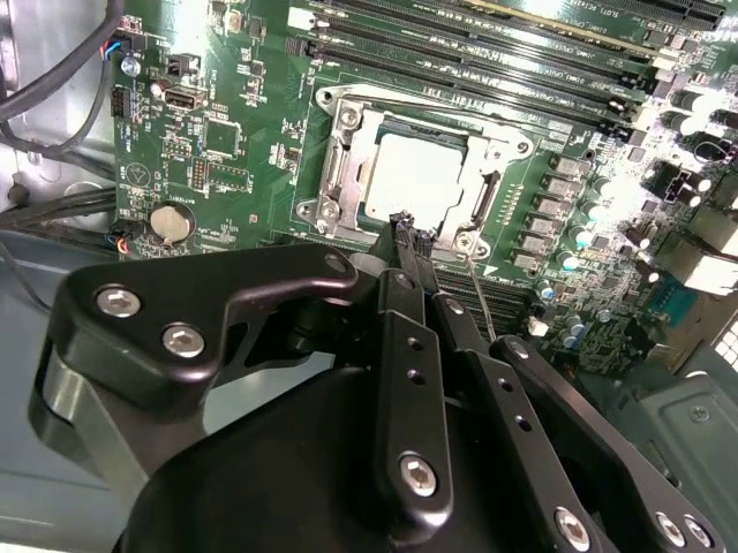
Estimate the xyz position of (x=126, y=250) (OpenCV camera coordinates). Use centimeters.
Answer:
(-11.9, -1.1, 22.5)

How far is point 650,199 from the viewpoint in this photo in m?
0.224

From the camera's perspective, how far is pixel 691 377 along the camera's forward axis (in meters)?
0.227

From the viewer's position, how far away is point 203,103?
207mm

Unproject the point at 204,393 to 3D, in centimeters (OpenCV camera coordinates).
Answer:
(-2.6, 1.9, 7.2)

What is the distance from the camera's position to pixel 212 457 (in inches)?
2.43

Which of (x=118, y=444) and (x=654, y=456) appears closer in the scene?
(x=118, y=444)

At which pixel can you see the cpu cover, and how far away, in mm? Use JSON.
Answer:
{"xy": [344, 161], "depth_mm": 213}

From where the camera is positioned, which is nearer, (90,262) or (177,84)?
(177,84)

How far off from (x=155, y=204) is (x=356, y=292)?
0.162 metres

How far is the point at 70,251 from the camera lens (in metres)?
0.259

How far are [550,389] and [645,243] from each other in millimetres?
154

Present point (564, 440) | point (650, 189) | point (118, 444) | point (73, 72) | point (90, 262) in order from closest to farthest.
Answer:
point (118, 444) → point (564, 440) → point (73, 72) → point (650, 189) → point (90, 262)

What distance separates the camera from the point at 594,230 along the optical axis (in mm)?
233

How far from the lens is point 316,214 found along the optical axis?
0.748ft

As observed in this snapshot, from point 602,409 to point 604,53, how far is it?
0.180 meters

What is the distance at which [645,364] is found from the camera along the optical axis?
0.252 meters

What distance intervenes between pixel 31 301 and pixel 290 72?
16.8 centimetres
